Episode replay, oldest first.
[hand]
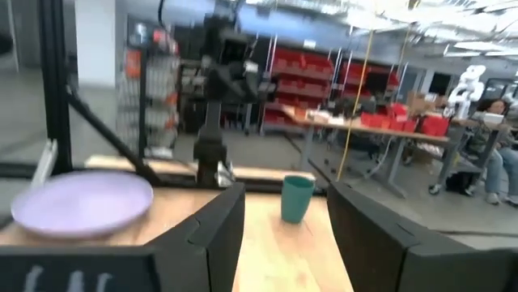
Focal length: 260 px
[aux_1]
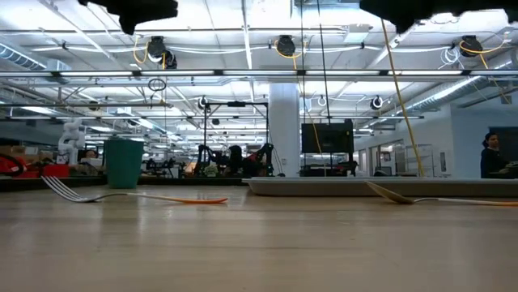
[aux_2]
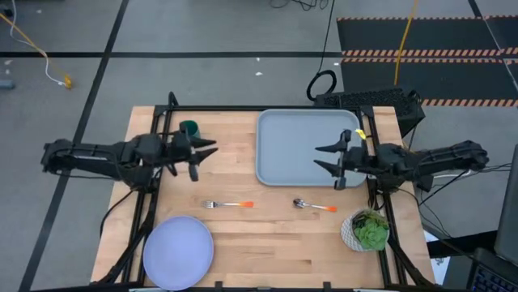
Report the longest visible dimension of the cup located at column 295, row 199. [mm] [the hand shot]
My estimate is 117 mm.
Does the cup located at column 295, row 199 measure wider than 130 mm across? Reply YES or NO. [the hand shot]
NO
